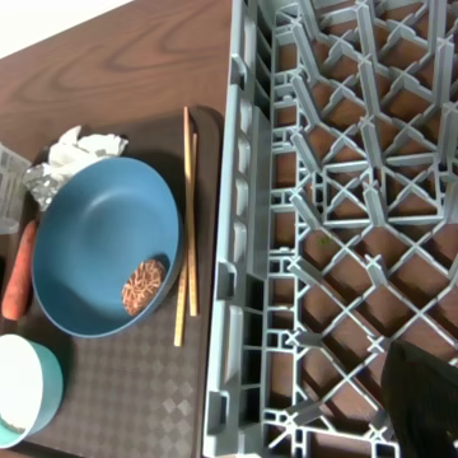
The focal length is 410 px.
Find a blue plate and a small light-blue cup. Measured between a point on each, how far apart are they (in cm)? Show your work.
Blue plate: pixel (111, 222), depth ≈ 51.1 cm
Small light-blue cup: pixel (18, 368), depth ≈ 50.1 cm
Difference across the image ≈ 21.1 cm
Depth difference = 51.1 − 50.1 = 1.0 cm
Total distance = √(difference across the image² + depth difference²) = √(21.1² + 1.0²) = 21.1 cm
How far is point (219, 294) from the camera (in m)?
0.316
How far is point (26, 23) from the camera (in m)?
0.677
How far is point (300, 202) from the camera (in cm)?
32.2
